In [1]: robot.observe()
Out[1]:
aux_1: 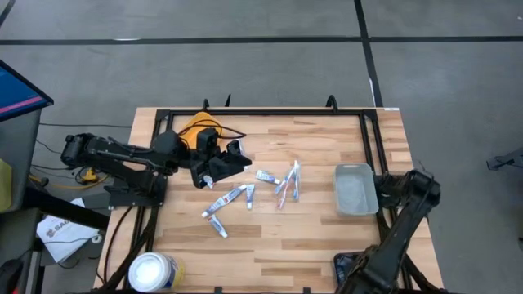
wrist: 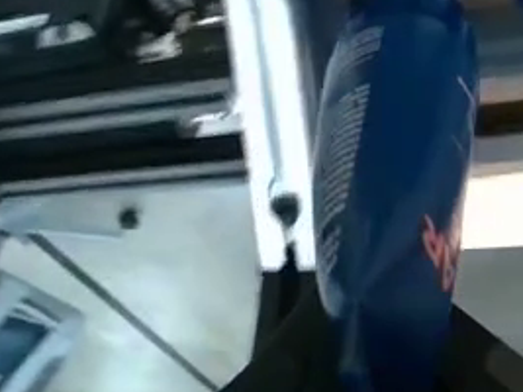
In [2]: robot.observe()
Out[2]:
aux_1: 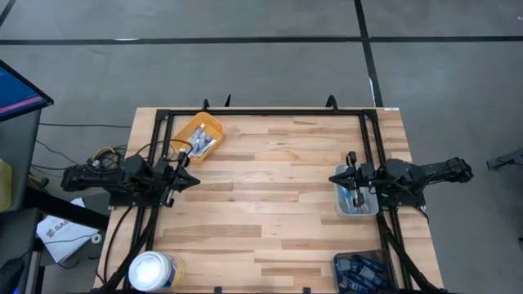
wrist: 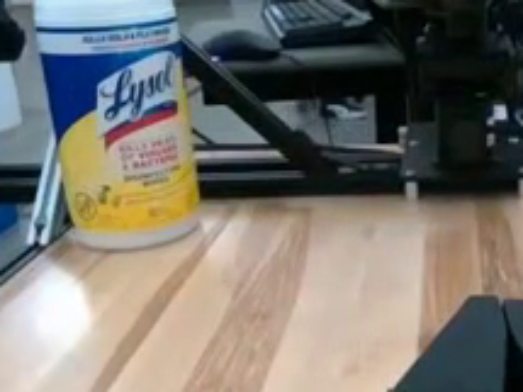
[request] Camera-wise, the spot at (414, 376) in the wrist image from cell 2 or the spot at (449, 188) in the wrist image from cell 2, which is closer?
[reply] The spot at (414, 376) in the wrist image from cell 2.
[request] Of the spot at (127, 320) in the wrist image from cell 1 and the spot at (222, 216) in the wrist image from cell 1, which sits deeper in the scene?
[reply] The spot at (127, 320) in the wrist image from cell 1.
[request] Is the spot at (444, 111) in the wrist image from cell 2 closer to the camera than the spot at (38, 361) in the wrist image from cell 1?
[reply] Yes.
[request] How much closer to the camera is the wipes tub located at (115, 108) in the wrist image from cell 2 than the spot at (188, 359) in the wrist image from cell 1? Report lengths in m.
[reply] 2.68 metres.
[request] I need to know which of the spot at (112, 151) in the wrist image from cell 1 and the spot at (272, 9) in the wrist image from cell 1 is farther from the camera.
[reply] The spot at (112, 151) in the wrist image from cell 1.
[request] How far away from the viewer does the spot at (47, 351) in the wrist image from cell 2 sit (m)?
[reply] 0.54 metres.
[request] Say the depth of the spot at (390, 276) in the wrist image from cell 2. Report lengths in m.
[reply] 0.58 metres.
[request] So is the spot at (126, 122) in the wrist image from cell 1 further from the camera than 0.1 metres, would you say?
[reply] Yes.
